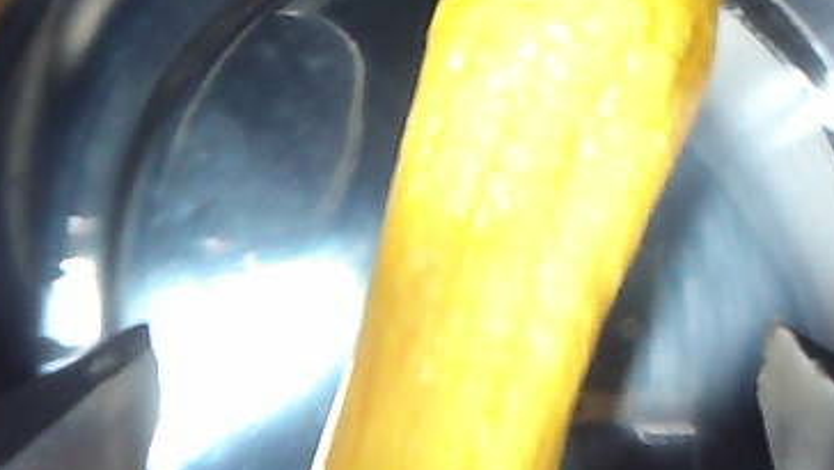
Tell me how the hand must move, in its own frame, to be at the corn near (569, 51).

Right: 1.3 cm / up: 3.8 cm / forward: 0.8 cm.

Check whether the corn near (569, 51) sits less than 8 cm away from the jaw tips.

Yes.

